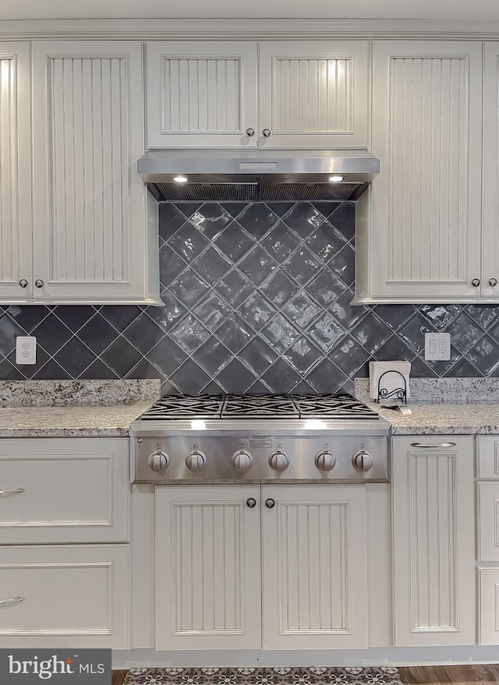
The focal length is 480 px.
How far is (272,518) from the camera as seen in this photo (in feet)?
5.85

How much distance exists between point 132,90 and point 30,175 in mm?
559

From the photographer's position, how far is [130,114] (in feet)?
6.61

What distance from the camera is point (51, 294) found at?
2059 mm

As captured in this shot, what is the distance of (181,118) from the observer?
2.01 m

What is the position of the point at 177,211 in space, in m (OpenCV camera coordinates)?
(-0.35, -0.63, 2.33)

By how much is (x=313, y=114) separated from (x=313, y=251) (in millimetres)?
611

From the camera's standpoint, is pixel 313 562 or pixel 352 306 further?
pixel 352 306

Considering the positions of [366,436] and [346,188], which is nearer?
[366,436]

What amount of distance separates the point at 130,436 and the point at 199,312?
0.79 metres

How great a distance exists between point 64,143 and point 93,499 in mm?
1449

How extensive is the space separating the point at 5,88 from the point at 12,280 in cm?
80

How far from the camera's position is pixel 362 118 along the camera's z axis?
202cm

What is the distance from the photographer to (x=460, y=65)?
2039 mm

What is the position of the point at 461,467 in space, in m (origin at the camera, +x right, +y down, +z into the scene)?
(0.78, 0.46, 1.79)

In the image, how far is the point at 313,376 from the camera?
2367 millimetres

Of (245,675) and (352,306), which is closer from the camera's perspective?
(245,675)

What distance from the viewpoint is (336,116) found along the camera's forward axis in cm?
202

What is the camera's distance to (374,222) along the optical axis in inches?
81.3

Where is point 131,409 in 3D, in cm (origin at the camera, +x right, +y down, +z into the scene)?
(-53, 30, 215)

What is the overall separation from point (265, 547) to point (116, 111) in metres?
1.84
